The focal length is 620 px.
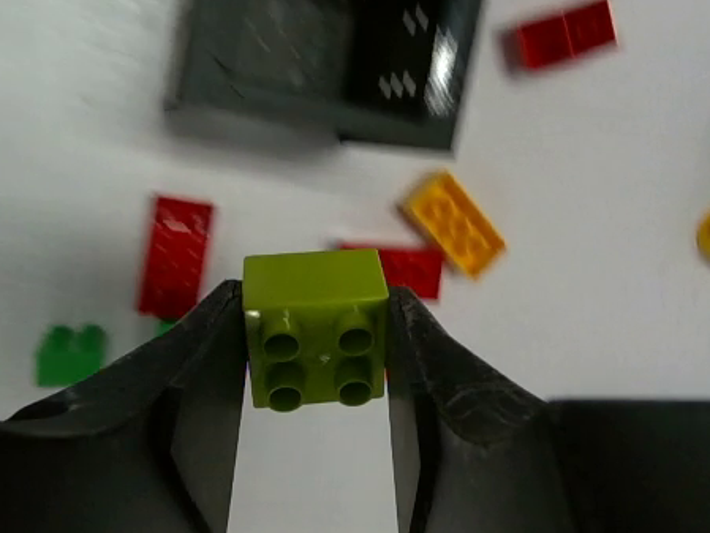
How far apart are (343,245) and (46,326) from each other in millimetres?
168

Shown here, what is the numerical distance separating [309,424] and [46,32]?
0.863 feet

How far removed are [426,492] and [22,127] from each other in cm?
29.9

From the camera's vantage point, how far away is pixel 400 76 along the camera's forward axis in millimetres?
259

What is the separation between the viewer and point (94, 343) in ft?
1.024

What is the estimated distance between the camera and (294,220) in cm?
35.7

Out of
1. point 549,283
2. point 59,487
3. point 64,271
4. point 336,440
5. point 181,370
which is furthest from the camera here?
point 549,283

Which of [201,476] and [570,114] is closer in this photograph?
[201,476]

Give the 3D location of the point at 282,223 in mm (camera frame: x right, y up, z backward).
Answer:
(-42, 25, -355)

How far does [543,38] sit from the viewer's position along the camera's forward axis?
1.138 feet

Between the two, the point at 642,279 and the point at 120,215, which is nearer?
the point at 120,215

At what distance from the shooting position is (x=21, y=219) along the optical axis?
0.310 metres

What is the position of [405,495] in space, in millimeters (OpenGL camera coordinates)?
(8, -37, -104)

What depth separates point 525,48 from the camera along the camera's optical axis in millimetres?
351

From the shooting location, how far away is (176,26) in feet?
1.030

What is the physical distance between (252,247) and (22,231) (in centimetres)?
11.9

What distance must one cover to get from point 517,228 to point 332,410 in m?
0.166

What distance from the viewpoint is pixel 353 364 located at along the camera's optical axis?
14.1 cm

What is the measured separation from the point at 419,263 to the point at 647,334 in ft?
0.681

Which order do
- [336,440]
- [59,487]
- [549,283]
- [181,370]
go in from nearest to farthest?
[59,487], [181,370], [336,440], [549,283]

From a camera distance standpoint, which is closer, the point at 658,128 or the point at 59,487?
the point at 59,487

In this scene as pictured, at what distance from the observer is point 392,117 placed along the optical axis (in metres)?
0.226

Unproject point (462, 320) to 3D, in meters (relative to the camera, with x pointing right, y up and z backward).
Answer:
(0.069, -0.034, -0.407)
